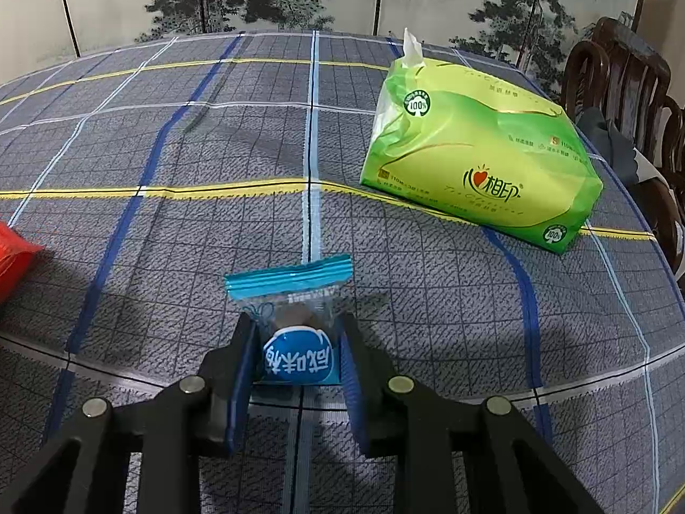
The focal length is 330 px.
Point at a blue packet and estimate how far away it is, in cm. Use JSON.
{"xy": [290, 301], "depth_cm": 10.4}
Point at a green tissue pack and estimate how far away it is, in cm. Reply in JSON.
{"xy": [462, 141], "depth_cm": 13.9}
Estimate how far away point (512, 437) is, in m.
0.050
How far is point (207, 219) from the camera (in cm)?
16.6
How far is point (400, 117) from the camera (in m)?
0.150
